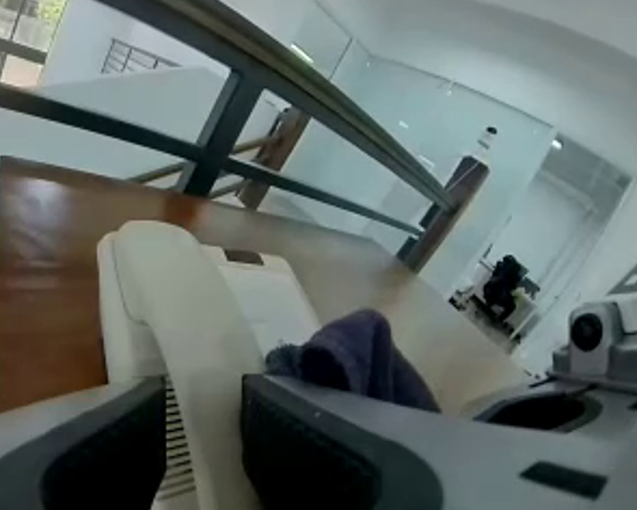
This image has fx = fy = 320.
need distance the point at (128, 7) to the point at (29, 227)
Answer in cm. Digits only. 30.5
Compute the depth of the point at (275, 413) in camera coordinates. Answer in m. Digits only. 0.097
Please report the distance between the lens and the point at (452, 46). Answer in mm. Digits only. 3457
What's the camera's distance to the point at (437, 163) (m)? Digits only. 4.229
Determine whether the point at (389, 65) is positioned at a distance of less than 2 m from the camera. nope
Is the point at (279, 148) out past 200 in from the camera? nope
